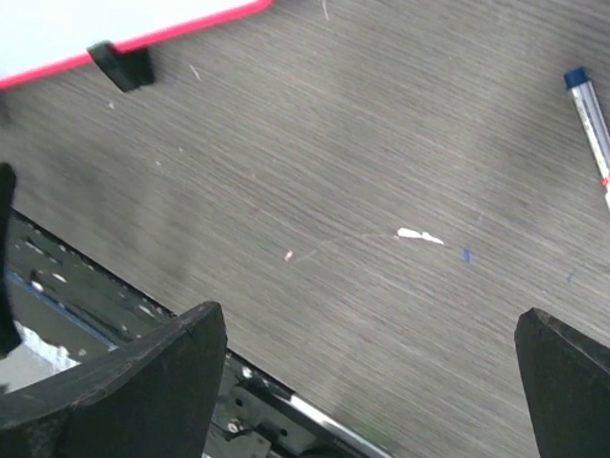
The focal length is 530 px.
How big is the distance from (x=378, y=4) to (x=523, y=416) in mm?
242

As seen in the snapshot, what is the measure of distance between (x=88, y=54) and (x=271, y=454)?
0.958ft

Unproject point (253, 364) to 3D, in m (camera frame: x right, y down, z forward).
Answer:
(-0.036, 0.098, 0.388)

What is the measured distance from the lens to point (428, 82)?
0.875 ft

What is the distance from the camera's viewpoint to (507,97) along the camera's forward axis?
0.249 metres

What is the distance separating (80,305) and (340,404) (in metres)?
0.242

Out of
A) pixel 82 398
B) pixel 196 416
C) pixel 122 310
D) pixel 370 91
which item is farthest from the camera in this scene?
pixel 122 310

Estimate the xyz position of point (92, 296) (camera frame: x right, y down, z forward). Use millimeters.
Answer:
(-170, 56, 455)

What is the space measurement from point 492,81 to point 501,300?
0.379 feet

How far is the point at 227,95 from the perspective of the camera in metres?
0.331

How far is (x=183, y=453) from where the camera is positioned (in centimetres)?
12.1

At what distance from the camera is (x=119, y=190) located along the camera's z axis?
1.318ft

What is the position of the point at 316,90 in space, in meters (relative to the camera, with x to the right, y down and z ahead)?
(0.007, -0.076, 0.300)

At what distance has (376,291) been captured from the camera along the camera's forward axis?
31.8 cm

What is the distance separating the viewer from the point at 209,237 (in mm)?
372

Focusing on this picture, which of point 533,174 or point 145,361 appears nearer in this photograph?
point 145,361

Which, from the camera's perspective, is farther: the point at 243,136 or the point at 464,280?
the point at 243,136

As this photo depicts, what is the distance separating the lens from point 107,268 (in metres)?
0.436

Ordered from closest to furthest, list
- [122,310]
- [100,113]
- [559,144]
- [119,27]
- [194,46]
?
[559,144], [119,27], [194,46], [100,113], [122,310]

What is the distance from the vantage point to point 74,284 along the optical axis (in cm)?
46.2

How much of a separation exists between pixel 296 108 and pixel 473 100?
102mm

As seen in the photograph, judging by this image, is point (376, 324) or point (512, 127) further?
point (376, 324)

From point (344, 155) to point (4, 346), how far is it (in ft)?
0.793
